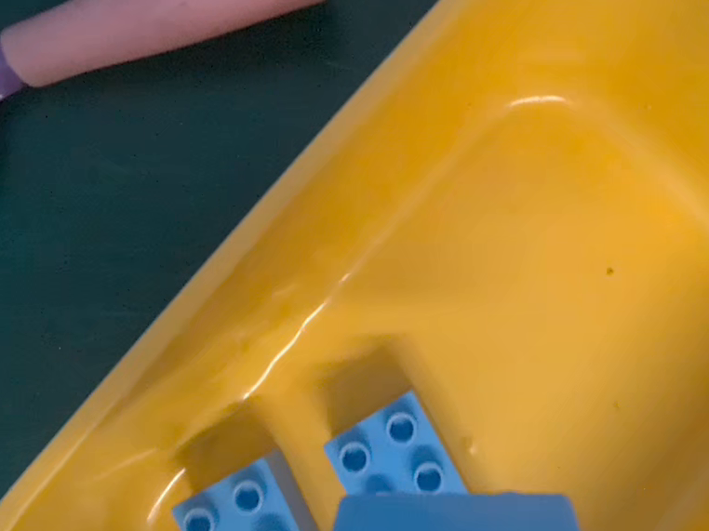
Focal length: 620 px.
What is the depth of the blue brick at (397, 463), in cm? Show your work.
Actual size ~ 3.1 cm
Opposite edges: (347, 491), (439, 440)
Size in the image = sqrt((439 - 347)**2 + (491 - 440)**2) = 105 px
Depth = focal length * actual size / size in the image = 620 * 3.1 / 105 = 18.3 cm
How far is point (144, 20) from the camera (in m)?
0.188
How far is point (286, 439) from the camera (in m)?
0.205
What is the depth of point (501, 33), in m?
0.175
